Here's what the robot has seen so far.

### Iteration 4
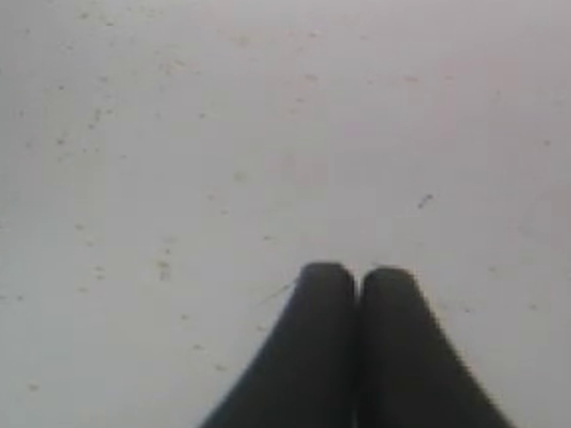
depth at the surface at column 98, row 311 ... 0.33 m
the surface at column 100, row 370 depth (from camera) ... 0.31 m

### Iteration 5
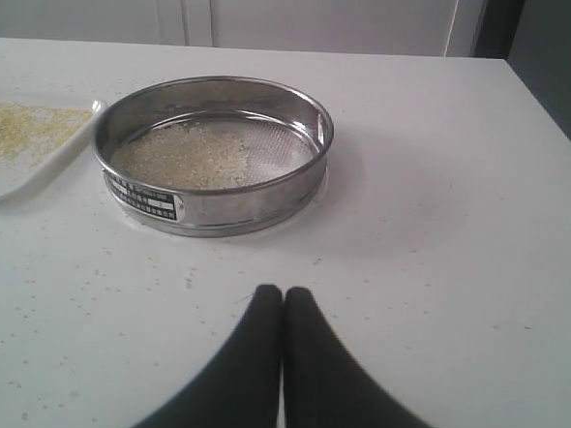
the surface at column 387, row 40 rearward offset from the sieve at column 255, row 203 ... 0.46 m
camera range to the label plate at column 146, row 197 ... 0.35 m
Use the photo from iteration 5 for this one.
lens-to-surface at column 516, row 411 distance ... 0.26 m
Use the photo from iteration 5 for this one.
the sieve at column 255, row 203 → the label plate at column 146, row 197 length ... 0.08 m
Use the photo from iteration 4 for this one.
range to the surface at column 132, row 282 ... 0.34 m
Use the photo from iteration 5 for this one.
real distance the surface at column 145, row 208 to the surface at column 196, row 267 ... 0.06 m
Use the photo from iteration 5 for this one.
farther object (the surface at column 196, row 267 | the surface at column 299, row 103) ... the surface at column 299, row 103
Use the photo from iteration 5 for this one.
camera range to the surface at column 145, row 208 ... 0.36 m
